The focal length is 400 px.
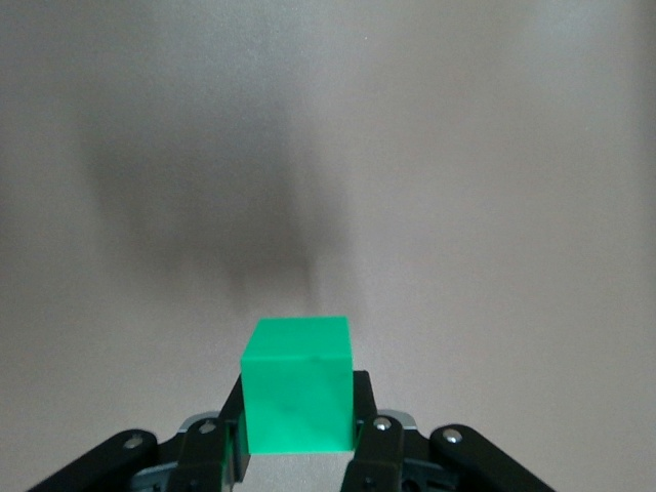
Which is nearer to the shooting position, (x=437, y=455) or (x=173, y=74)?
(x=437, y=455)

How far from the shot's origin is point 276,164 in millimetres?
236

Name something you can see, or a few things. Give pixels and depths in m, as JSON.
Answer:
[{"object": "small bright green cube", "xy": [298, 384], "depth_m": 0.122}]

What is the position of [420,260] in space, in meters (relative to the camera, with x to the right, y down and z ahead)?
(0.057, 0.008, 0.250)

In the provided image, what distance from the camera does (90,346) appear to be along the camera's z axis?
22.1 cm

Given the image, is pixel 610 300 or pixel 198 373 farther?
pixel 610 300

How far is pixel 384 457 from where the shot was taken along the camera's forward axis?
0.318 ft

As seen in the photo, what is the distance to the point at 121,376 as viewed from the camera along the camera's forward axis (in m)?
0.22

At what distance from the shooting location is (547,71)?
26.0 cm

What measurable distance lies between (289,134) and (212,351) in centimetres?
13.5

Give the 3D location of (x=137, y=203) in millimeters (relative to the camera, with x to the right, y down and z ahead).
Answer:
(-109, -25, 224)

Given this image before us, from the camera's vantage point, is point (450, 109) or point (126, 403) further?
point (450, 109)

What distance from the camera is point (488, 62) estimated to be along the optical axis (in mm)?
253

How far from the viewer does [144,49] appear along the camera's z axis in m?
0.22

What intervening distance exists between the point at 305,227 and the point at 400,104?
97 mm

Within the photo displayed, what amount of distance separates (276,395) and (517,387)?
20.4 centimetres

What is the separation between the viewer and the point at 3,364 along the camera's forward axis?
214 mm

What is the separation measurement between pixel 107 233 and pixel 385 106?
180mm
